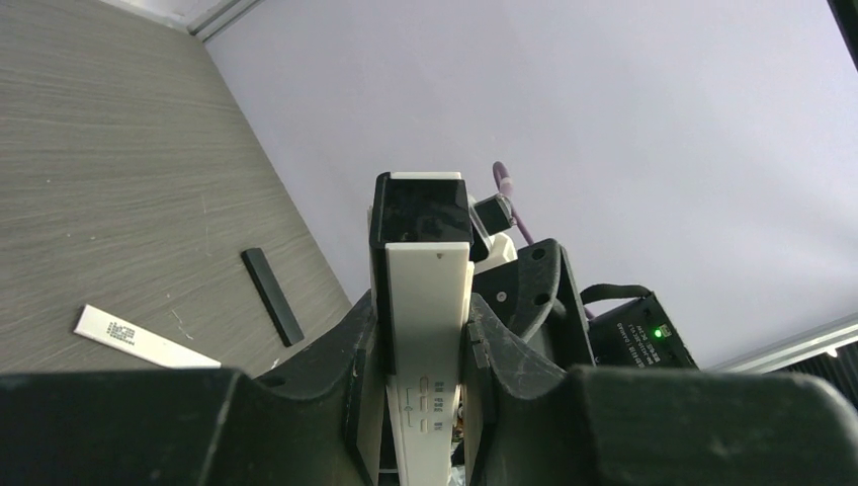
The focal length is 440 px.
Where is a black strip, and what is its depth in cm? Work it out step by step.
Pixel: (260, 272)
Edges: (249, 249), (295, 343)
Size in pixels = sqrt((295 - 249)^2 + (343 - 249)^2) = 105 px
True size: about 14.9 cm
Depth = focal length * true size / size in pixels = 440 * 14.9 / 105 = 62.4 cm
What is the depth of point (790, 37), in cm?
68.7
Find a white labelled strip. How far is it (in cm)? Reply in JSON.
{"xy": [111, 331], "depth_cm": 39.5}
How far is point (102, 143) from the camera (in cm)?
49.0
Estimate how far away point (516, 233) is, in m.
0.807
